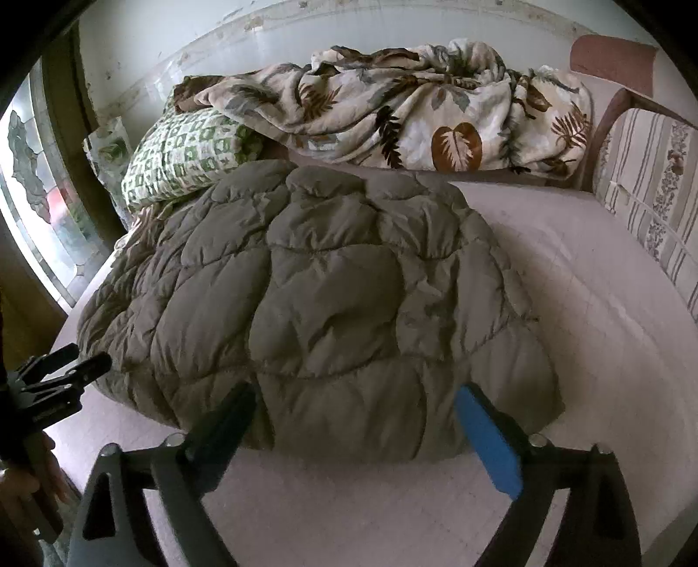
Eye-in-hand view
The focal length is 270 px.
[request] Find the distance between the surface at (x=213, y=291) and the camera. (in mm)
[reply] Somewhere near 179mm.
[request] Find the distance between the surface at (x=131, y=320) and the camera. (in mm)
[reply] Somewhere near 204mm.
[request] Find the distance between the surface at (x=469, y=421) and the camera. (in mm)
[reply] Somewhere near 95mm.
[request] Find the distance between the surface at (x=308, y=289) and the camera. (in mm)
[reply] Somewhere near 175mm.
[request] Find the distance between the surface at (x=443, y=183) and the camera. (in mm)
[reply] Somewhere near 310mm.
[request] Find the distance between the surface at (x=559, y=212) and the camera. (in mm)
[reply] Somewhere near 390mm.
